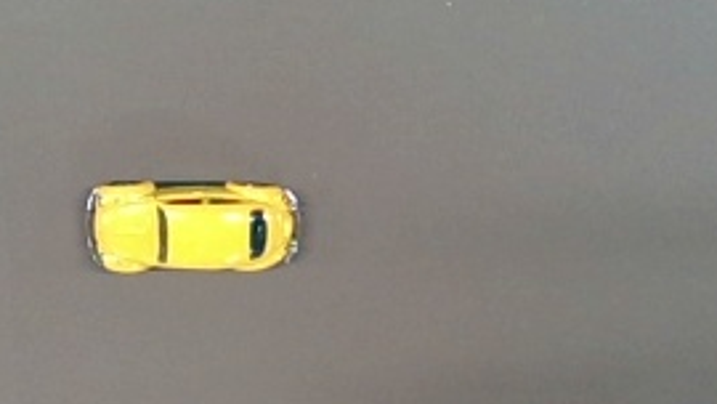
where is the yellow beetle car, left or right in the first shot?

Left.

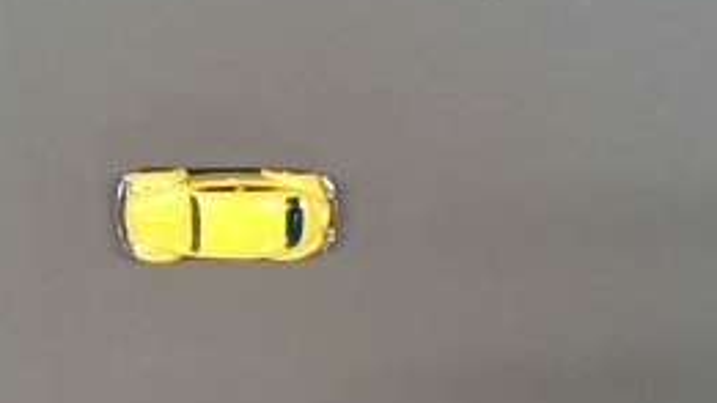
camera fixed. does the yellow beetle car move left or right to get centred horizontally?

Right.

